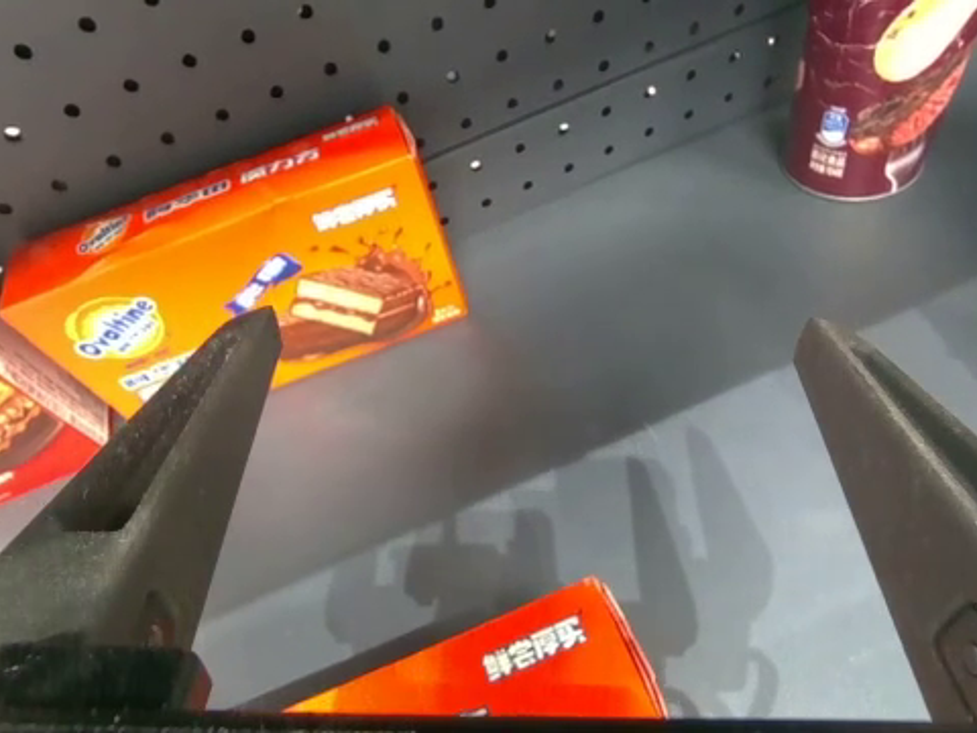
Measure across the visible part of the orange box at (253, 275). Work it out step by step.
True span ≈ 17.3 cm
Opposite edges: (48, 352), (433, 209)
Apparent span = √((433 − 48)² + (352 − 209)²) = 411 px
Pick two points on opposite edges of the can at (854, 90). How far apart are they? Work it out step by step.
True span ≈ 6.5 cm
Opposite edges: (798, 81), (947, 105)
Apparent span = √((947 − 798)² + (105 − 81)²) = 151 px
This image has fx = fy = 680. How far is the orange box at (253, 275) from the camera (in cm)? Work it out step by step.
Distance = focal length × true span ÷ apparent span = 680 × 17.3 ÷ 411 = 28.6 cm
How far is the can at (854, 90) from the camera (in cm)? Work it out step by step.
Distance = focal length × true span ÷ apparent span = 680 × 6.5 ÷ 151 = 29.3 cm
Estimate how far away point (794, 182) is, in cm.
35.9
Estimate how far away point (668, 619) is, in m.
0.248
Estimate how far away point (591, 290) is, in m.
0.346
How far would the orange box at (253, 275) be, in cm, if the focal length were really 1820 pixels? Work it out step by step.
Distance = focal length × true span ÷ apparent span = 1820 × 17.3 ÷ 411 = 76.6 cm
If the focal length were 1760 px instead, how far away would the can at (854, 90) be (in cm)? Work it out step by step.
Distance = focal length × true span ÷ apparent span = 1760 × 6.5 ÷ 151 = 75.8 cm
